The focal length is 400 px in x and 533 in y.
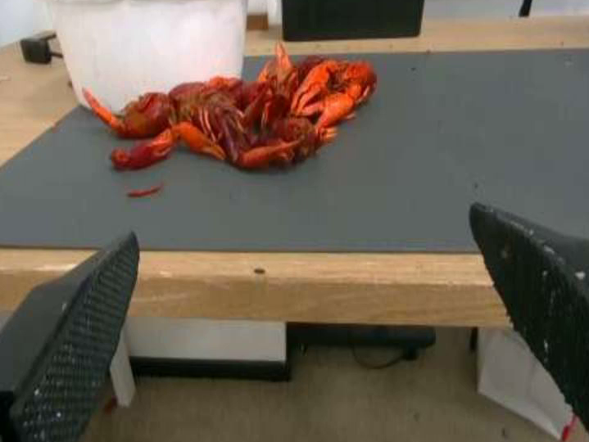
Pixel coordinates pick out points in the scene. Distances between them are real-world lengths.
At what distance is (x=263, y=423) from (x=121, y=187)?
2.928 ft

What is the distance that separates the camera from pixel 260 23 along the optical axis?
2.513ft

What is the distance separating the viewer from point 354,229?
240 millimetres

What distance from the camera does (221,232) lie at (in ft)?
0.778

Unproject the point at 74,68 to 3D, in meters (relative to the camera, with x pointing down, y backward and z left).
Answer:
(-0.114, -0.378, 0.220)

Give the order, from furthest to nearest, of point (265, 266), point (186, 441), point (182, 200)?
point (186, 441) > point (182, 200) > point (265, 266)

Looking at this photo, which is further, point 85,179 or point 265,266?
point 85,179

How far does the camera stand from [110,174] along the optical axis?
0.296 m

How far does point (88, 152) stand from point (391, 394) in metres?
1.004

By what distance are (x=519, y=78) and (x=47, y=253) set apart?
1.595 feet

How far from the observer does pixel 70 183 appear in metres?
0.285

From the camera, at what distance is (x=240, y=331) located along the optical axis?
3.633 feet

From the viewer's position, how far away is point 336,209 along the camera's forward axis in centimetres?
25.5

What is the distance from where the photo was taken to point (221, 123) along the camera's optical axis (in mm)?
307

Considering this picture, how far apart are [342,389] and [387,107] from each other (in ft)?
2.847

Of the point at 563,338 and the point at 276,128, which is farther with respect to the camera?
the point at 276,128

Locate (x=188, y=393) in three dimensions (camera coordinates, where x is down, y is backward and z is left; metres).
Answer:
(0.365, -1.128, 0.303)

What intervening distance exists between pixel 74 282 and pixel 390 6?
2.120 feet

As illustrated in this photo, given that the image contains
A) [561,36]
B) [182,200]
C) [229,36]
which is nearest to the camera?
[182,200]

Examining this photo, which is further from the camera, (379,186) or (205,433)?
(205,433)

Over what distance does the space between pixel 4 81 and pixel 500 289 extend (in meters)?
0.627

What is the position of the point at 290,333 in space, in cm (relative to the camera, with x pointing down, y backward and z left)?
(25.0, -120.4, 1.5)

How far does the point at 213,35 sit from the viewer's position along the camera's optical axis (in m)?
0.378
